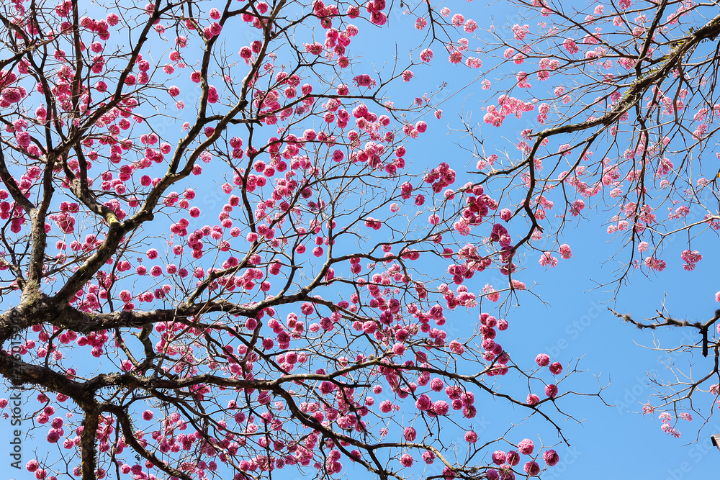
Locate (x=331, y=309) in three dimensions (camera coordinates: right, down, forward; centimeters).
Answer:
(-32, 77, 526)

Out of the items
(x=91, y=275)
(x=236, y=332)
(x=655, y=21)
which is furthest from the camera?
(x=236, y=332)

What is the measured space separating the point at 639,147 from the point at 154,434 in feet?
21.7

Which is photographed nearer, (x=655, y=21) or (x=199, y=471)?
(x=655, y=21)

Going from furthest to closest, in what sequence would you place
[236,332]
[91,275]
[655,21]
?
[236,332] → [91,275] → [655,21]

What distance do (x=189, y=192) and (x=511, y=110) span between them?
185 inches

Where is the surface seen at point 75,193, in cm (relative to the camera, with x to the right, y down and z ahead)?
(-306, -49, 509)

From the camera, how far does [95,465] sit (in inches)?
179

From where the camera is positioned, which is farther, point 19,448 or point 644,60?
point 19,448

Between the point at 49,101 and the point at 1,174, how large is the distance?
0.88 m

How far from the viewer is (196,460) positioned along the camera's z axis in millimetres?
4805

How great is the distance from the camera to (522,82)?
5836 millimetres

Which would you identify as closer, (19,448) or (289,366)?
(19,448)

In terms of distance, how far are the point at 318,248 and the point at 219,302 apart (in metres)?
2.16

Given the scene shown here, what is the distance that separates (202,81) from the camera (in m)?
4.77

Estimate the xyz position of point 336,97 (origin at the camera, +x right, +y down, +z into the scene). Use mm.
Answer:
(-241, -1470, 4887)

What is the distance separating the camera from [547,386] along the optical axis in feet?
15.5

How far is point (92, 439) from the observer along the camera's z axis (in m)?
4.40

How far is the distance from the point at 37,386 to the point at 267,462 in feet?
8.24

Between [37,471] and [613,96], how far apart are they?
8.45 m

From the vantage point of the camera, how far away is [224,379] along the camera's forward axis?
4.37 meters

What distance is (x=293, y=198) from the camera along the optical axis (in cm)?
516

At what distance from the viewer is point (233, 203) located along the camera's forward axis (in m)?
6.54
